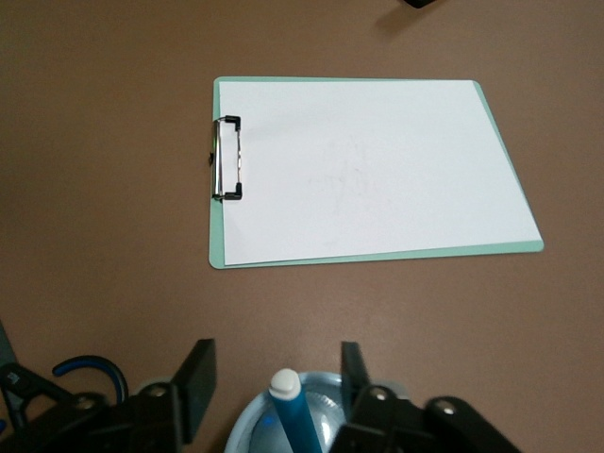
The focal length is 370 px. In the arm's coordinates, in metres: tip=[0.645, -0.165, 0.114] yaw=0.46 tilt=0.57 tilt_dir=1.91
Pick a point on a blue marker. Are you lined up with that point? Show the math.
Blue marker: pixel (286, 391)
Where the gripper would land: (280, 361)
Error right in the picture: about 0.003 m
Error up in the picture: about -0.013 m
Picture right, in the arm's axes = (cos(yaw), sin(yaw)) = (cos(0.46), sin(0.46)) = (0.896, 0.444)
Picture up, in the arm's axes = (-sin(yaw), cos(yaw)) = (-0.444, 0.896)
Move = error right * picture right + error up * picture up = 0.003 * (0.896, 0.444) + (-0.013) * (-0.444, 0.896) = (0.008, -0.010) m
New position = tip + move = (0.645, -0.165) + (0.008, -0.010) = (0.653, -0.175) m
Length of the move = sqrt(0.008^2 + (-0.010)^2) = 0.013 m
Lined up (within 0.02 m)? 0.013 < 0.02, so yes
